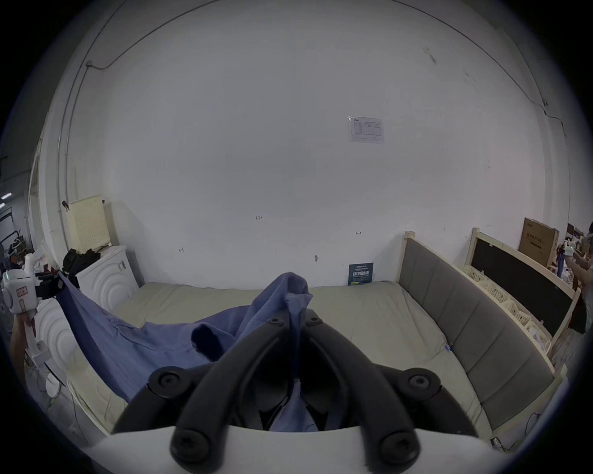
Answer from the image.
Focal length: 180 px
Q1. Is it the surface at (348, 360) or the surface at (160, 202) that's closer to the camera?
A1. surface at (348, 360)

Q2. what depth is the surface at (184, 229) at
I need it in metres. Digits only.
A2. 1.087

Q3. Which one is closer up, the surface at (181, 260) or the surface at (195, 162)?
A3. surface at (195, 162)

Q4. distance camera the surface at (425, 220)
I need it in metres. Digits only.
A4. 1.036

Q5. Need depth of the surface at (380, 248) from the camera. I need it in metres. Digits only.
A5. 1.107

